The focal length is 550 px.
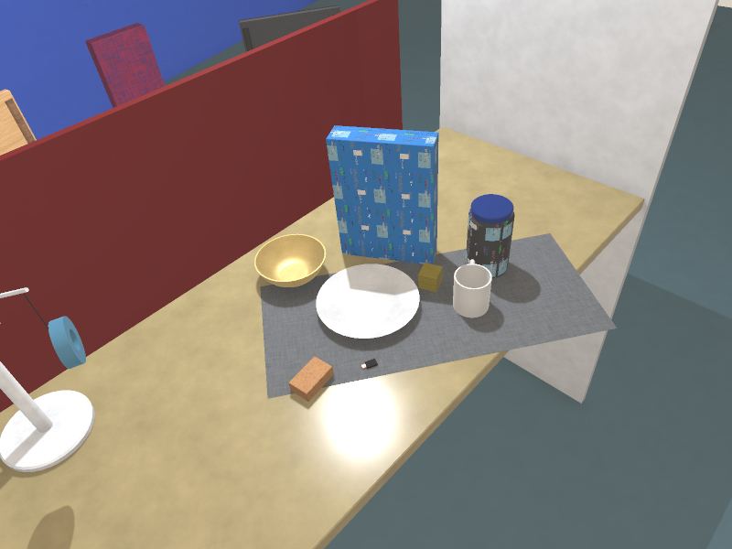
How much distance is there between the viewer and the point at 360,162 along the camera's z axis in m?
1.018

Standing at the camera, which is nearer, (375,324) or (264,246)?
(375,324)

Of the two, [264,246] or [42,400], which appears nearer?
[42,400]

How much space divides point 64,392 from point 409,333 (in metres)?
0.616

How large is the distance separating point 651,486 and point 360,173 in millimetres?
1278

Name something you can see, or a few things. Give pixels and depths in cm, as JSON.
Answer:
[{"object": "block", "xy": [430, 277], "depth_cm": 106.6}, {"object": "box", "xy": [385, 192], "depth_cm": 105.0}, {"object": "mug", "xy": [471, 297], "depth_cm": 99.6}]

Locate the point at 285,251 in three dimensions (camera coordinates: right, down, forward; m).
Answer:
(-0.174, -0.050, 1.182)

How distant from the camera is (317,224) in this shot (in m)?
1.278

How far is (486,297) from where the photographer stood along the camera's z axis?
3.304ft

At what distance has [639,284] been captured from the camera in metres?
2.168

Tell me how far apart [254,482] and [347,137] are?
60.2cm

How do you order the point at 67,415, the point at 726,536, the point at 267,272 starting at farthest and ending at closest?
1. the point at 726,536
2. the point at 267,272
3. the point at 67,415

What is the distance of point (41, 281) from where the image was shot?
108.8 centimetres

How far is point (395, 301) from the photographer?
1.072 metres

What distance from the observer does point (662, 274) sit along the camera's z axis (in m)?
2.195

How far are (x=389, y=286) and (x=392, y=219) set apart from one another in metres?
0.135

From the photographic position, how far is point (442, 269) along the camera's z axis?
1091 mm

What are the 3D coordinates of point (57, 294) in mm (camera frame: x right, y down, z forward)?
(-630, 40, 1123)
